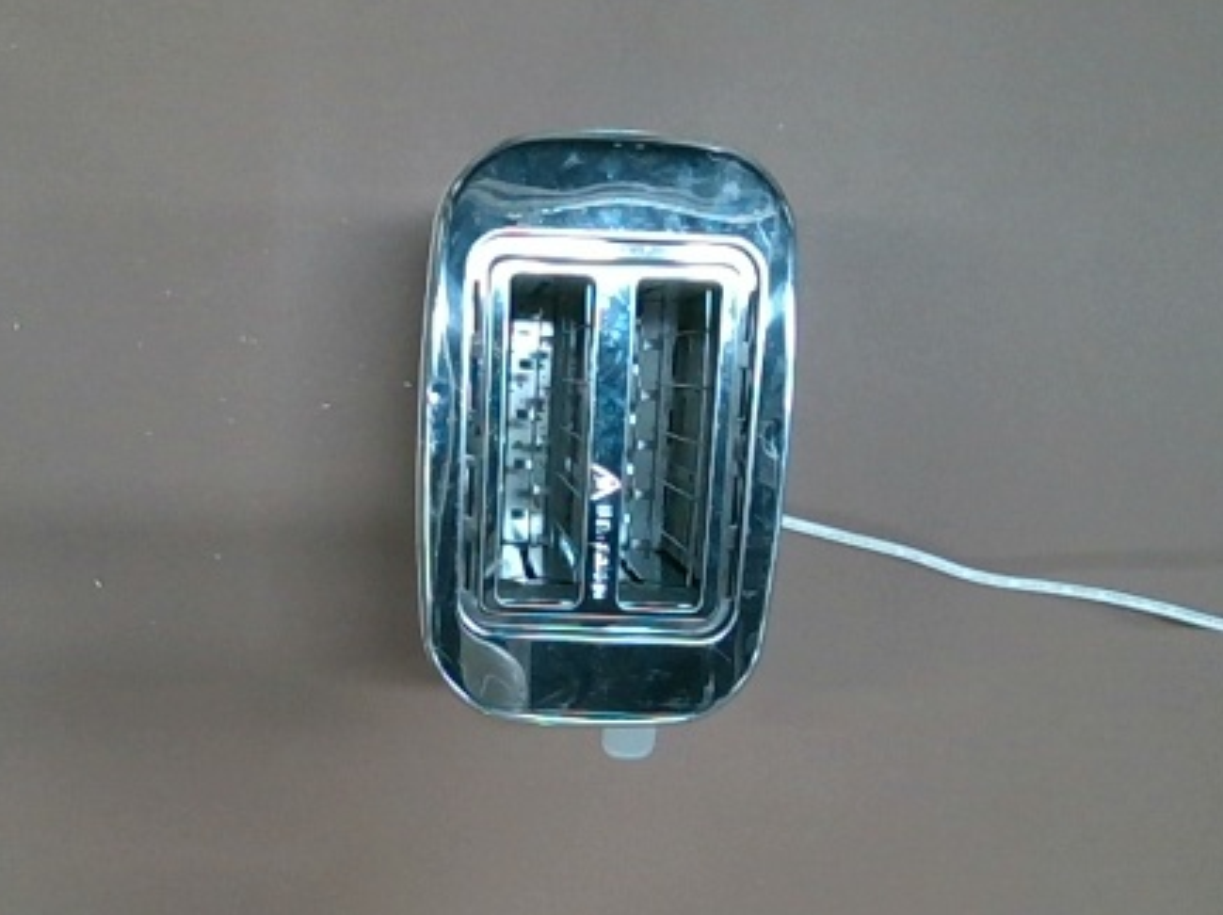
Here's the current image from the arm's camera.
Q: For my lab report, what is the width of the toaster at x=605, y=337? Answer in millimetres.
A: 154 millimetres
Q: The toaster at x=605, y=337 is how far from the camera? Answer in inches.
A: 17.6 inches
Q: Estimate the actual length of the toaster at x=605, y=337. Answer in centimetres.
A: 24.3 centimetres
